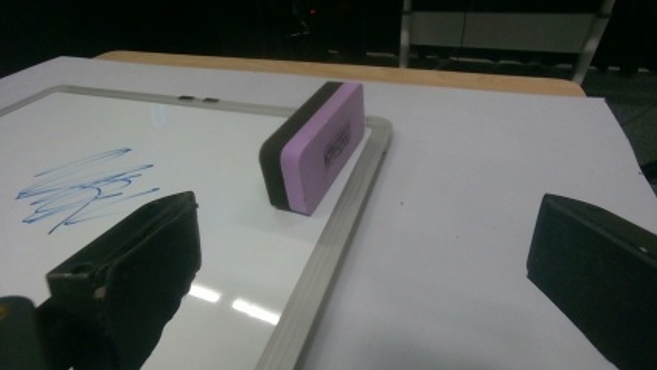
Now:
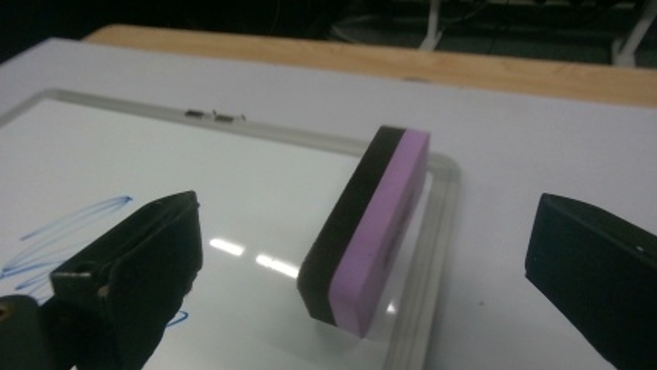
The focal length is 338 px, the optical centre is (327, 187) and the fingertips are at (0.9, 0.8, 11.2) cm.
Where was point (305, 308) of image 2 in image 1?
[266, 192]
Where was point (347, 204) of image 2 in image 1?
[297, 117]
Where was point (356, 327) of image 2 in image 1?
[302, 198]
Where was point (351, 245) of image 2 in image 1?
[297, 133]
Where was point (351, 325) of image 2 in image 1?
[298, 194]
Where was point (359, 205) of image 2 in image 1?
[305, 117]
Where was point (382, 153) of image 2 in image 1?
[325, 93]
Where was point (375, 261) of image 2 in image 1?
[313, 141]
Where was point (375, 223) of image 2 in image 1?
[315, 124]
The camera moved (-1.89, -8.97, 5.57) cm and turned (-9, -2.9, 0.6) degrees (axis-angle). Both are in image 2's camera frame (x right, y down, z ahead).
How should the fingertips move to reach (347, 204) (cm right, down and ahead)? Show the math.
Same point in image 1: (297, 117)
Lens distortion: small
Corrected for the turn = (297, 117) rotated by (9, 2.9, -0.6) degrees = (312, 60)
Shift in y = 60 - 204 = -144 px
Pixels from centre = 60 - 187 = -127 px
Depth = (focal length × move down - pixels from centre × move ahead) / shift = (338 × (-8.97) - (-127) × 5.57) / (-144) = (-3031.86 - (-707.39)) / (-144) = -2324.47 / (-144) = 16.1 cm
Right of the camera = (x - centre x) × depth / focal length = (347 - 327) × 16.1 / 338 = 1.0 cm
Down from the camera = (y - centre y) × depth / focal length = (204 - 187) × 16.1 / 338 = 0.8 cm
Offset = (right, down, depth) - fingertips = (1.0, 0.8, 16.1) - (0.9, 0.8, 11.2) = (0.1, 0.0, 4.9) cm
If I closed now, would that point be between the fingertips? no
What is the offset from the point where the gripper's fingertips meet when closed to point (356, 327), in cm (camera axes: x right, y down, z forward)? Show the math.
Same point in image 1: (302, 198)
Lens distortion: small
Corrected for the turn = (302, 198) rotated by (9, 2.9, -0.6) degrees = (319, 145)
Shift in y = 145 - 327 = -182 px
Pixels from centre = 145 - 187 = -42 px
Depth = (focal length × move down - pixels from centre × move ahead) / shift = (338 × (-8.97) - (-42) × 5.57) / (-182) = (-3031.86 - (-233.94)) / (-182) = -2797.92 / (-182) = 15.4 cm
Right of the camera = (x - centre x) × depth / focal length = (356 - 327) × 15.4 / 338 = 1.3 cm
Down from the camera = (y - centre y) × depth / focal length = (327 - 187) × 15.4 / 338 = 6.4 cm
Offset = (right, down, depth) - fingertips = (1.3, 6.4, 15.4) - (0.9, 0.8, 11.2) = (0.4, 5.6, 4.2) cm
If I closed now, would that point be between the fingertips? no
